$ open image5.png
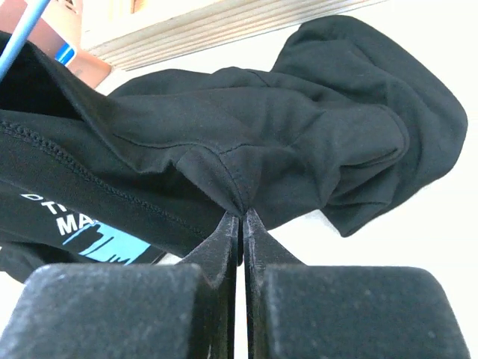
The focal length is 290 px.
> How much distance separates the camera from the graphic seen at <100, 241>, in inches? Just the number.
8.8
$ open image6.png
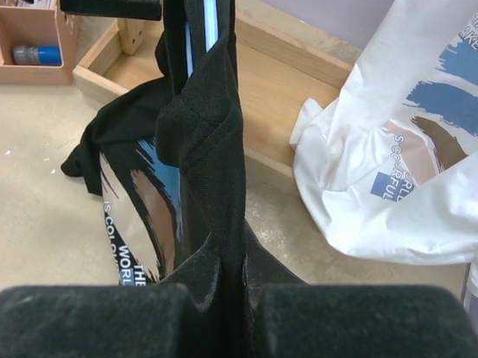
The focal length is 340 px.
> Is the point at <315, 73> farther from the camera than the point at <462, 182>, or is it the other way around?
point at <315, 73>
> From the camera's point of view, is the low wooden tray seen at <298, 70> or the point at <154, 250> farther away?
low wooden tray seen at <298, 70>
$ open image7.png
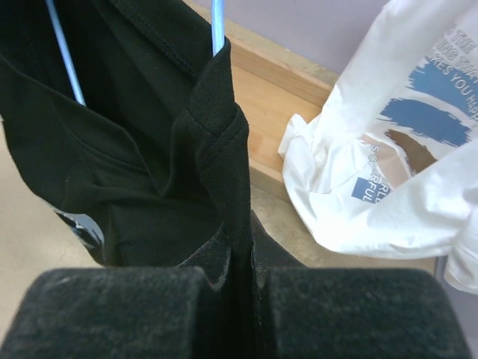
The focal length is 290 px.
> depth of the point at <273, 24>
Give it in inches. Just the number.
24.3
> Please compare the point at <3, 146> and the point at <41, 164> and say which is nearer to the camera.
point at <41, 164>
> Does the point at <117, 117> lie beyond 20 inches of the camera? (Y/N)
N.
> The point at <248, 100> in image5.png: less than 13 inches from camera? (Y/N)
Y.
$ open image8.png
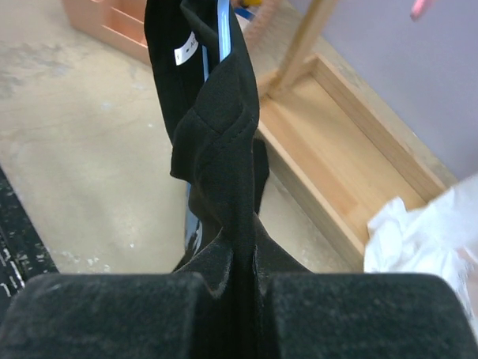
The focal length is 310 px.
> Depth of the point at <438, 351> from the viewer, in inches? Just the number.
1.1
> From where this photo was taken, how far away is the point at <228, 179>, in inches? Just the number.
4.5
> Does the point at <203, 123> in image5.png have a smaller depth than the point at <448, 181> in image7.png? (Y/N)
Y.
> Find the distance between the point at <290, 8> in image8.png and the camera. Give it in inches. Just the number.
29.8
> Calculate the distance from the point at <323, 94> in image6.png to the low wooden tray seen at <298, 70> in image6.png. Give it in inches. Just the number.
2.5
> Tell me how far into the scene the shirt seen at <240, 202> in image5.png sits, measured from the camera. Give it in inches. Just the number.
5.2
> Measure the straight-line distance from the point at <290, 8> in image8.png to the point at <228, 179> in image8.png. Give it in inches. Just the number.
30.7
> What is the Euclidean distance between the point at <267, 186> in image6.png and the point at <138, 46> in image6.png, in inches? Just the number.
12.6
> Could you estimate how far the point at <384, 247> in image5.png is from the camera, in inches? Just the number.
7.6
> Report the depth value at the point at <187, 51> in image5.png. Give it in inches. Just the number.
11.0
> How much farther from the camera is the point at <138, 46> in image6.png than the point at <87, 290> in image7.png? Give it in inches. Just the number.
21.1
